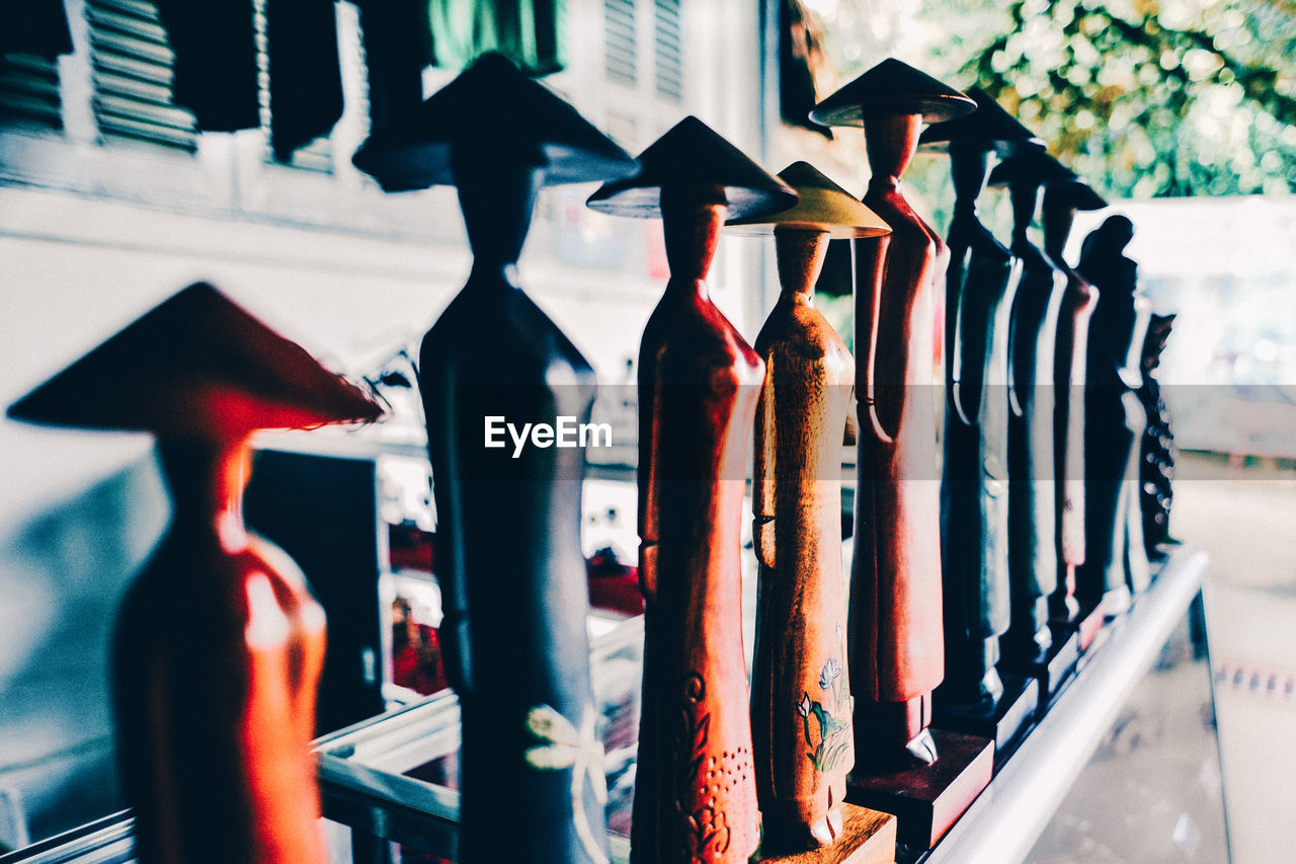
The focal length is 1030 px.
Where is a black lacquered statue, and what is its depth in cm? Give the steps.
Position in the image: (976, 410)
Edges: (976, 93), (976, 706)
Apparent size = 706 - 93 = 613 px
Real size ≈ 25.6 cm
Depth = focal length · real size / apparent size = 1030 · 25.6 / 613 = 43.0 cm
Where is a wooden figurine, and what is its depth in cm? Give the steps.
Position in the image: (896, 475)
Edges: (889, 60), (915, 845)
Apparent size = √((915 - 889)² + (845 - 60)²) = 785 px
Real size ≈ 28.7 cm
Depth = focal length · real size / apparent size = 1030 · 28.7 / 785 = 37.7 cm
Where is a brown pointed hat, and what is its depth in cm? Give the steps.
Position in the image: (194, 379)
Edges: (10, 405), (363, 392)
Apparent size = √((363 - 10)² + (405 - 392)²) = 353 px
Real size ≈ 8.3 cm
Depth = focal length · real size / apparent size = 1030 · 8.3 / 353 = 24.2 cm
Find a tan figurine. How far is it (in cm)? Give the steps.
Position in the image: (802, 526)
Edges: (802, 162), (802, 847)
Apparent size = 847 - 162 = 685 px
Real size ≈ 21.7 cm
Depth = focal length · real size / apparent size = 1030 · 21.7 / 685 = 32.6 cm
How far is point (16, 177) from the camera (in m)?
0.416
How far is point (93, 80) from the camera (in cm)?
43.3
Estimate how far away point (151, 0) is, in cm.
44.0
